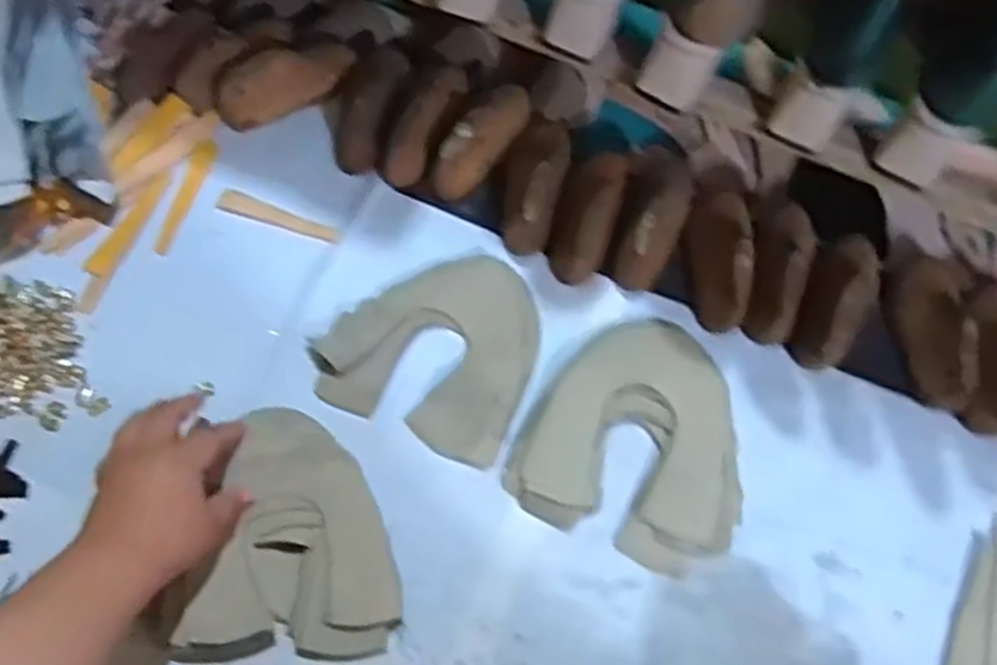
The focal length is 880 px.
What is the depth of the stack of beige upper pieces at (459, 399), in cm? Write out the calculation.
Edge pixels: (310, 343), (507, 432)
Real size ≈ 17.7 cm
Apparent size = √((507 - 310)² + (432 - 343)²) = 216 px
Distance = focal length × real size / apparent size = 880 × 17.7 / 216 = 72.1 cm
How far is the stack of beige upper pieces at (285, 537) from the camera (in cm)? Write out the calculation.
Edge pixels: (298, 411), (298, 653)
Real size ≈ 18.1 cm
Apparent size = 653 - 411 = 242 px
Distance = focal length × real size / apparent size = 880 × 18.1 / 242 = 65.8 cm
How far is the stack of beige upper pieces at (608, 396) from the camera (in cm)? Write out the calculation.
Edge pixels: (656, 320), (656, 572)
Real size ≈ 19.8 cm
Apparent size = 572 - 320 = 252 px
Distance = focal length × real size / apparent size = 880 × 19.8 / 252 = 69.1 cm
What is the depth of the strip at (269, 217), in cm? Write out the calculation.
Edge pixels: (218, 197), (337, 240)
Real size ≈ 11.1 cm
Apparent size = √((337 - 218)² + (240 - 197)²) = 127 px
Distance = focal length × real size / apparent size = 880 × 11.1 / 127 = 76.9 cm
